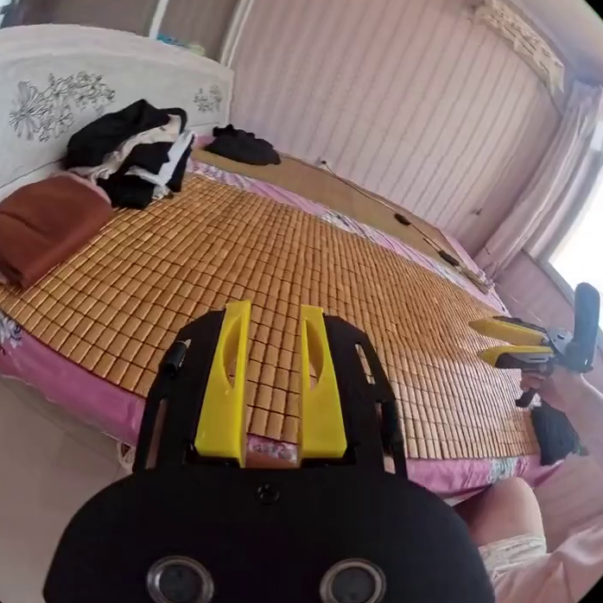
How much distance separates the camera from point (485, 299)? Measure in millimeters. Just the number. 1423
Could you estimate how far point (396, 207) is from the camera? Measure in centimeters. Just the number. 212.7
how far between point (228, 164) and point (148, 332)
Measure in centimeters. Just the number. 120.2
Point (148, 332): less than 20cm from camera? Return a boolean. false
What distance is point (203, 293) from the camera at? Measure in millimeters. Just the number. 509
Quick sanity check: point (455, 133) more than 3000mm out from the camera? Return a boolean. false
